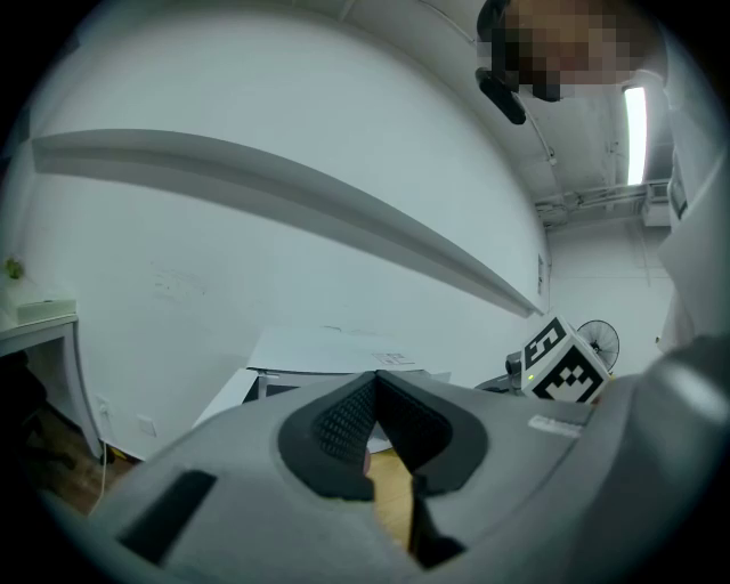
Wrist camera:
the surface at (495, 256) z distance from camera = 1012 millimeters
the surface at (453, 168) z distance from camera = 788 millimeters
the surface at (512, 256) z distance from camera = 1185 millimeters
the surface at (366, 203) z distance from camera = 620 millimeters
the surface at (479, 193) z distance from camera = 917 millimeters
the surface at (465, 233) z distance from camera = 830 millimeters
